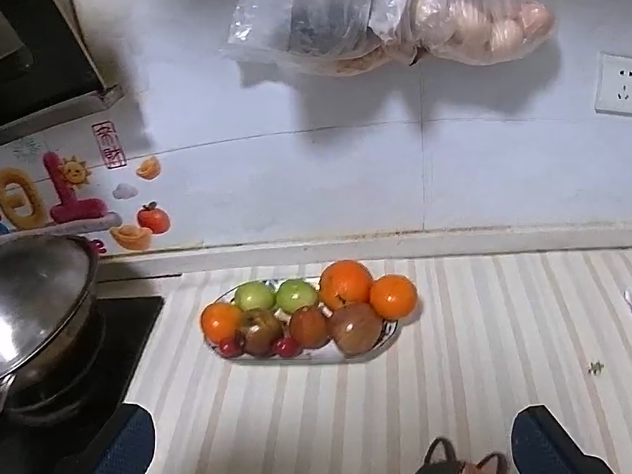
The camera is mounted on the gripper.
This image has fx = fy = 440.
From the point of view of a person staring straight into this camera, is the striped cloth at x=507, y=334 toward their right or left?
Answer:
left
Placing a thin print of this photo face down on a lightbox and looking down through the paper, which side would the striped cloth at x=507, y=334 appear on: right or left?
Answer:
left
